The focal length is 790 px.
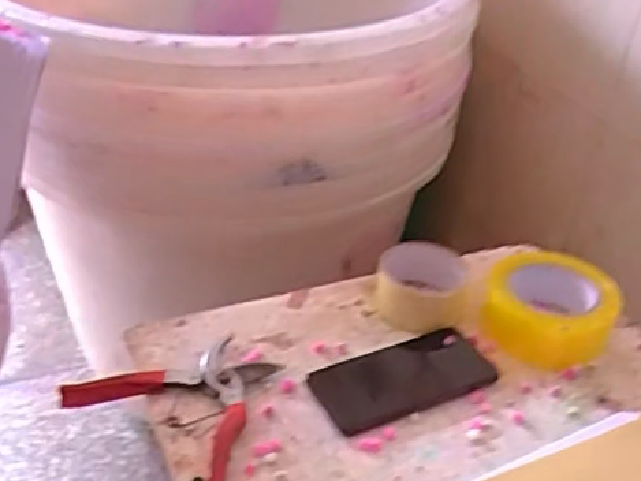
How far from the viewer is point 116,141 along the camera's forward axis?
0.945m

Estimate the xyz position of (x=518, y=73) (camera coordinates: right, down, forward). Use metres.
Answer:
(0.355, -0.300, 1.455)

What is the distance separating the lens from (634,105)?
1.264m

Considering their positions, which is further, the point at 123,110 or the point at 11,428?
the point at 11,428

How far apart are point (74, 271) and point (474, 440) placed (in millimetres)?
720

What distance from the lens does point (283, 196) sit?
98.7cm

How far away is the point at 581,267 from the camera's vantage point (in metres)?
0.765

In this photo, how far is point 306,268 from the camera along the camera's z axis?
1.073m

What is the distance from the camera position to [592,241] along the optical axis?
135.8cm

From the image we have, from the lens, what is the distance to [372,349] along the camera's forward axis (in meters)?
0.729

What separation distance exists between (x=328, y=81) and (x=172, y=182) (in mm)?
227

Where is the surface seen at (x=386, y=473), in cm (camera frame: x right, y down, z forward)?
(5.1, 18.3, 61.5)

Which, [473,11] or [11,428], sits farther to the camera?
[11,428]

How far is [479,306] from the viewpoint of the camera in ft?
2.435

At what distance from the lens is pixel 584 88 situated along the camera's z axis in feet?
4.457

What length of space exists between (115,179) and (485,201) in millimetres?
894

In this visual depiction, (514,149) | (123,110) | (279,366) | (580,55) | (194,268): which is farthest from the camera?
(514,149)

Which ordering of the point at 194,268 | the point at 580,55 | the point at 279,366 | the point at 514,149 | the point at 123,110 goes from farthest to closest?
1. the point at 514,149
2. the point at 580,55
3. the point at 194,268
4. the point at 123,110
5. the point at 279,366

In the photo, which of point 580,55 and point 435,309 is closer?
point 435,309

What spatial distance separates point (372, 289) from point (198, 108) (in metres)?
0.296

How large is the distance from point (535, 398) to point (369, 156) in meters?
0.425

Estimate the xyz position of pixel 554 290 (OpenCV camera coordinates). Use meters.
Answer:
(0.227, 0.049, 0.777)

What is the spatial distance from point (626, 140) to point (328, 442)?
881mm
